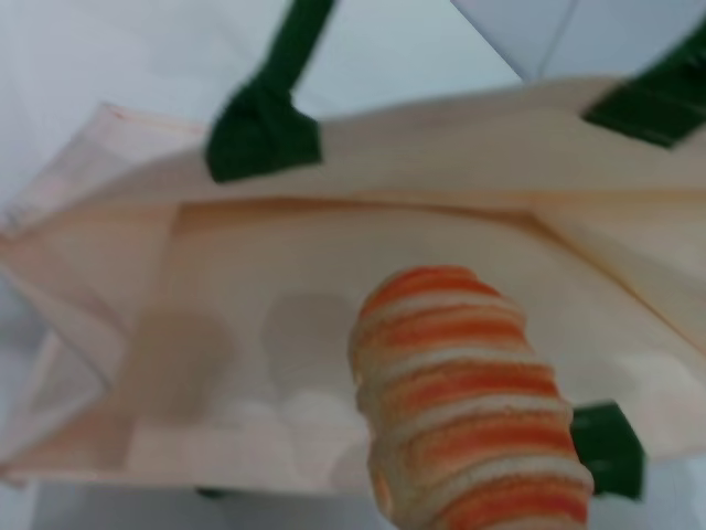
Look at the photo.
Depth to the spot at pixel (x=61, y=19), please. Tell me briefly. Depth: 51cm.
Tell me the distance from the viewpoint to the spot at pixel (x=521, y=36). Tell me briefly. Around 62cm.
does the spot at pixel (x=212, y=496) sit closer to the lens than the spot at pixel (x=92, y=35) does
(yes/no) yes
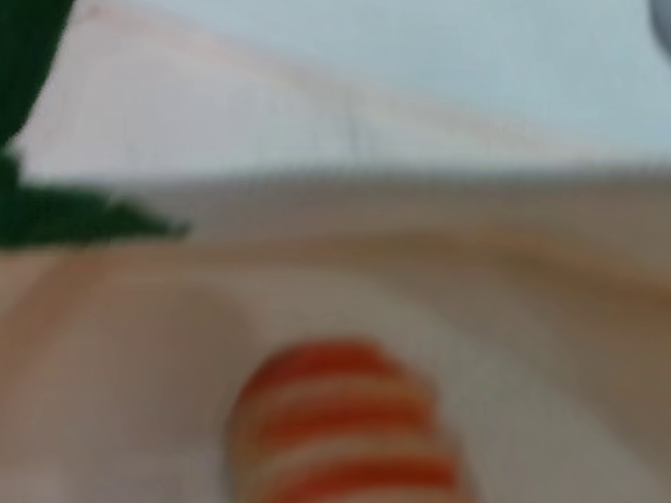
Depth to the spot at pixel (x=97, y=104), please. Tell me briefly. Depth: 40cm.
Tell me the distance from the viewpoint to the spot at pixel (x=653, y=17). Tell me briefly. Around 51cm.
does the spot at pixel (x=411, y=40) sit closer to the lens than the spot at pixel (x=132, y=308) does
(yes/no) no
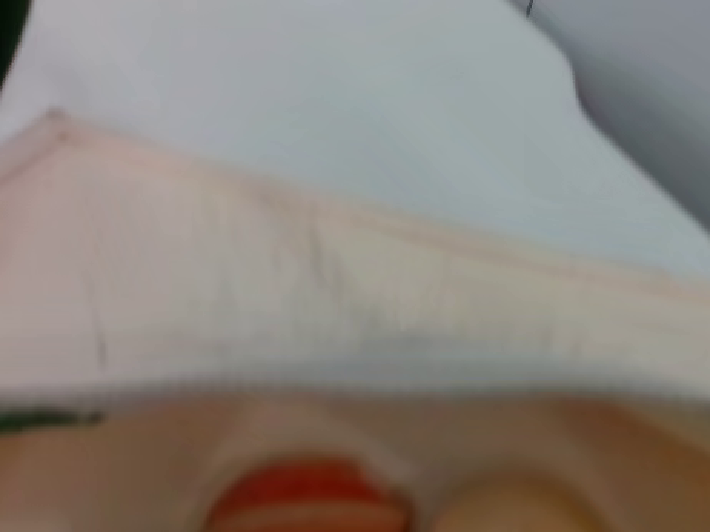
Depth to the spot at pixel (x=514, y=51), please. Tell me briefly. Depth: 49cm.
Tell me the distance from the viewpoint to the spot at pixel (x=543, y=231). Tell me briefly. Around 40cm.
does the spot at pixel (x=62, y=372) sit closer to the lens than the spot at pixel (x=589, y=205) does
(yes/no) yes
